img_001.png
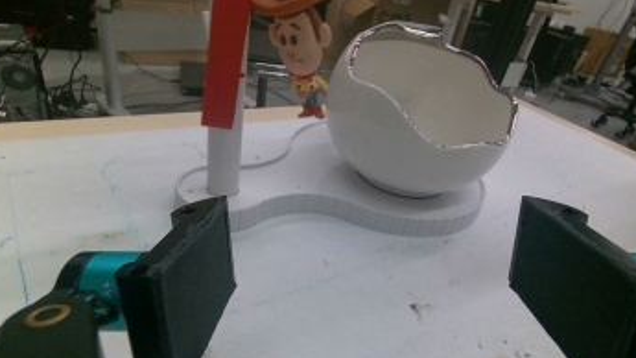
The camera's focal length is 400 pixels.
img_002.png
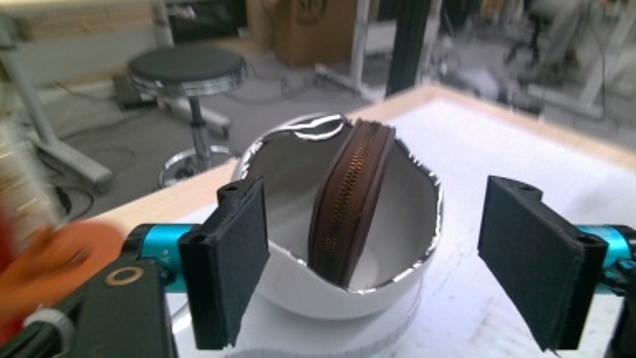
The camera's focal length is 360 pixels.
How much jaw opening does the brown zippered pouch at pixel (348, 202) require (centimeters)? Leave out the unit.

3.0

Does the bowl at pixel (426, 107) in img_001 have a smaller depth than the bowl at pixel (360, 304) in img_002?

No

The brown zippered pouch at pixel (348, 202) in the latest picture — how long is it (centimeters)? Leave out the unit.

9.5

